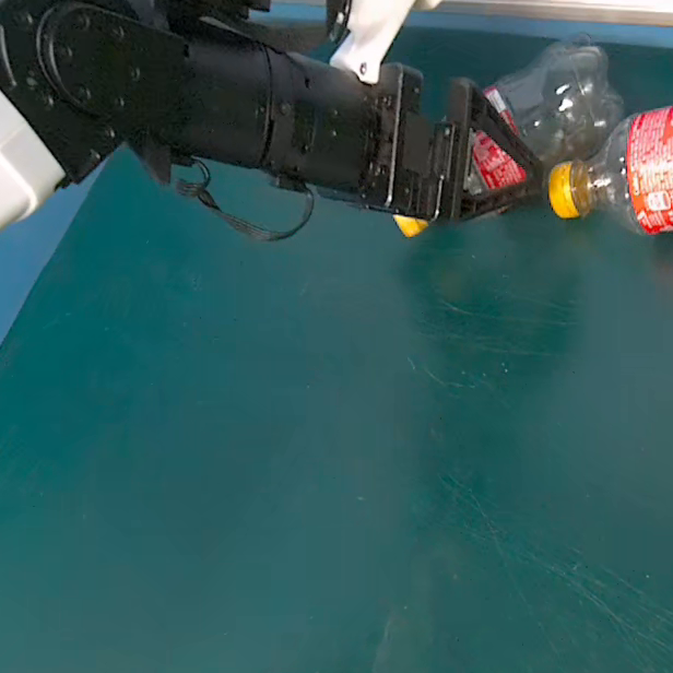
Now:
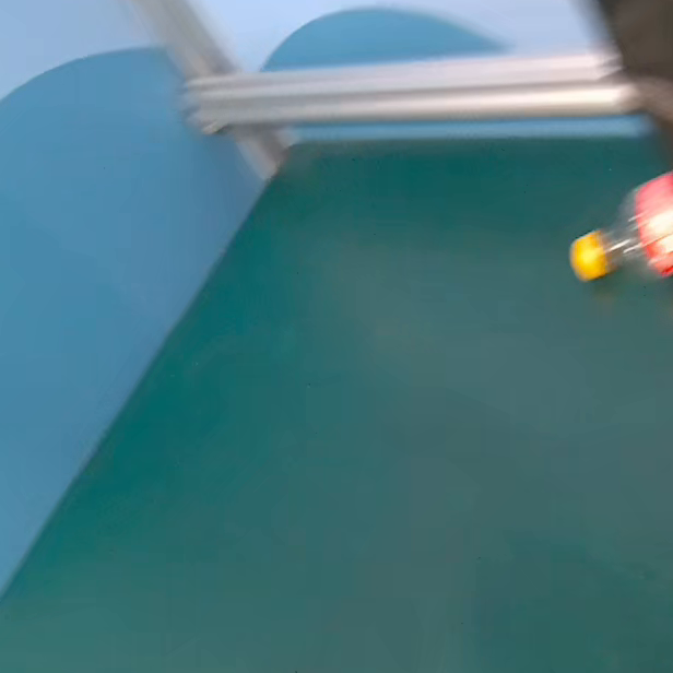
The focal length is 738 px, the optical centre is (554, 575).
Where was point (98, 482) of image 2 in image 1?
out of view
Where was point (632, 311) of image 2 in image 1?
[610, 266]
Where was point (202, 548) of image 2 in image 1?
[103, 551]
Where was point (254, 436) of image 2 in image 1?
[157, 410]
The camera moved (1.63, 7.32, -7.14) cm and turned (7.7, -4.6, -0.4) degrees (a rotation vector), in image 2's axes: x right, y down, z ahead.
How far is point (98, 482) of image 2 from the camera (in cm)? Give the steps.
Same point in image 1: out of view, so can't triangulate
Depth by eye ~ 69.5 cm
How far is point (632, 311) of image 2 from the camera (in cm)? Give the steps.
Same point in image 1: (610, 266)
Lens distortion: small, but non-square pixels can throw off triangulation
Depth by eye ~ 54.0 cm
